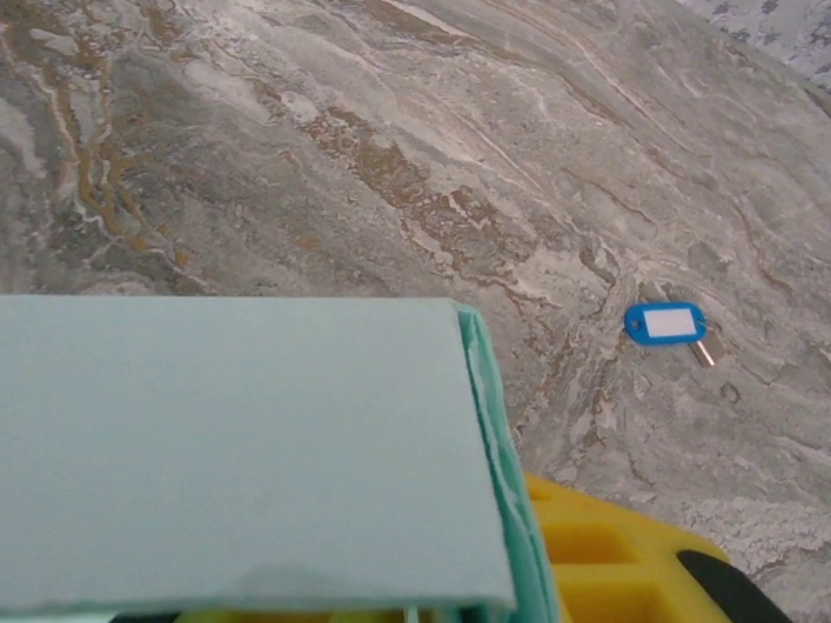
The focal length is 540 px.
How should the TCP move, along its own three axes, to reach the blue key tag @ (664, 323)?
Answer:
11.6 centimeters to the right, 6.3 centimeters down, 17.9 centimeters forward
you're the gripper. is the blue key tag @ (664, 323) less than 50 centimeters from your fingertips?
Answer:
yes
